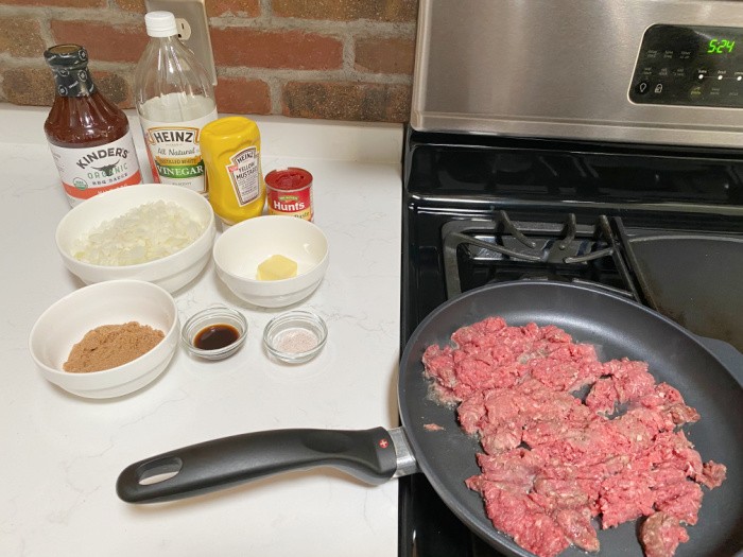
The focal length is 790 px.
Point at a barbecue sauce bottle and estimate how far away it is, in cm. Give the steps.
Position in the image: (86, 129)
Edges: (61, 45), (105, 189)
Size in the image = √((105 − 61)² + (189 − 45)²) = 151 px
Actual size ≈ 16.5 cm
Depth = focal length × actual size / size in the image = 790 × 16.5 / 151 = 86.3 cm
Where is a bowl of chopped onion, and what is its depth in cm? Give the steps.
Position in the image: (138, 235)
Edges: (57, 241), (214, 230)
Size in the image = √((214 − 57)² + (241 − 230)²) = 157 px
Actual size ≈ 17.0 cm
Depth = focal length × actual size / size in the image = 790 × 17.0 / 157 = 85.5 cm
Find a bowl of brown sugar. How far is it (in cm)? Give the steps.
Position in the image: (106, 338)
Edges: (33, 359), (177, 317)
Size in the image = √((177 − 33)² + (359 − 317)²) = 150 px
Actual size ≈ 14.5 cm
Depth = focal length × actual size / size in the image = 790 × 14.5 / 150 = 76.4 cm
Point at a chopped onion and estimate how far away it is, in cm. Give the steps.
Position in the image: (139, 236)
Edges: (73, 253), (203, 223)
Size in the image = √((203 − 73)² + (253 − 223)²) = 133 px
Actual size ≈ 14.3 cm
Depth = focal length × actual size / size in the image = 790 × 14.3 / 133 = 84.9 cm
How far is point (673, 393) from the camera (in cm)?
74.0
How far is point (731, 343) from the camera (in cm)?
79.1
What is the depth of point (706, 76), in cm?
81.0
